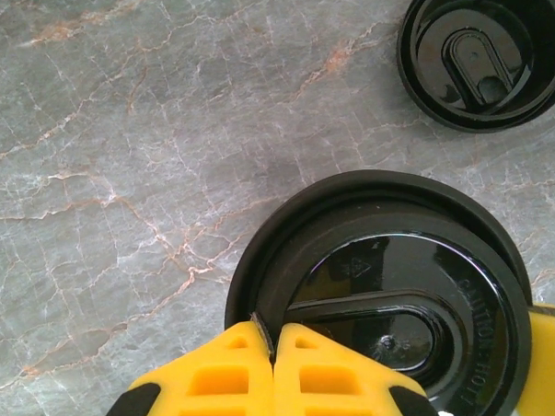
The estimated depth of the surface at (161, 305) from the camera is 22cm.
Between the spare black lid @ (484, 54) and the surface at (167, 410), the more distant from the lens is the spare black lid @ (484, 54).
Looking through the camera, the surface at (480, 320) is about 10cm away.
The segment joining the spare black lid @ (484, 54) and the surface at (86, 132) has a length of 23cm.
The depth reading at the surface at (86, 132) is 21cm.
